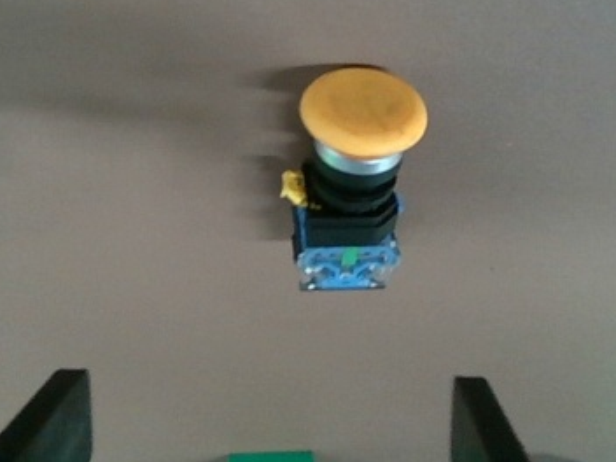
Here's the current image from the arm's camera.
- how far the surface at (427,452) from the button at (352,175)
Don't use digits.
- twenty-five centimetres
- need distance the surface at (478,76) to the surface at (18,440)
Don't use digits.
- seventeen centimetres
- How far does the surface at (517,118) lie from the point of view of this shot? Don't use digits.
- twenty-four centimetres
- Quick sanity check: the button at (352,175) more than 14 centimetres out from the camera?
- yes
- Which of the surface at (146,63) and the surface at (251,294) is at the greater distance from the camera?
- the surface at (251,294)
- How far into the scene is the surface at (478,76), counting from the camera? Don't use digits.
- twenty-two centimetres
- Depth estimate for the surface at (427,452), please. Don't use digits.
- forty-one centimetres
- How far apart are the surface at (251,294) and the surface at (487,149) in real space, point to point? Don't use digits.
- eleven centimetres
